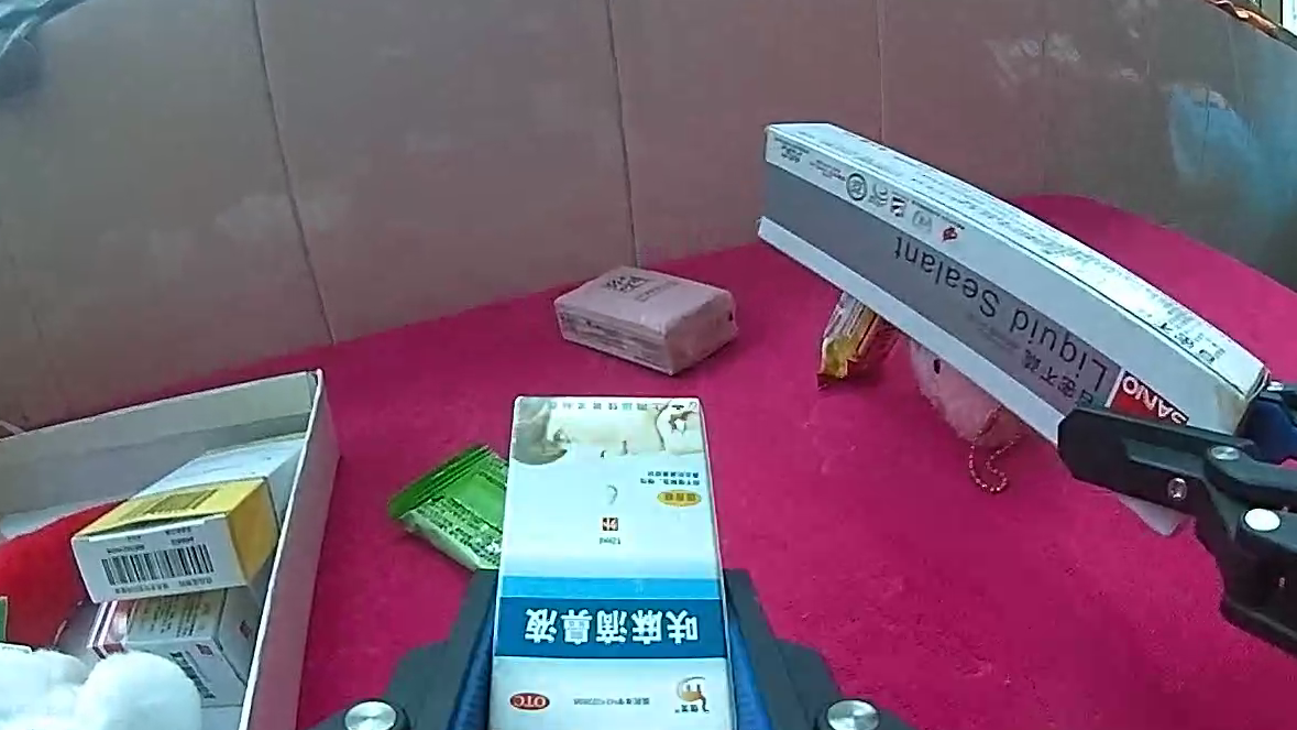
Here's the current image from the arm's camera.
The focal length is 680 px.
Prompt: I need the actual distance from the blue-and-white medicine box at 607,552 to the white tray at 294,552, not the on-screen one.
a) 417 millimeters b) 66 millimeters c) 226 millimeters d) 122 millimeters
Response: d) 122 millimeters

Prompt: Which is at less depth: the white tray at 294,552 or the pink box at 646,320?
a) the white tray b) the pink box
Response: a) the white tray

Prompt: From end to end, how long is the pink box at 646,320?
a) 176 millimeters b) 84 millimeters c) 40 millimeters d) 19 millimeters
Response: b) 84 millimeters

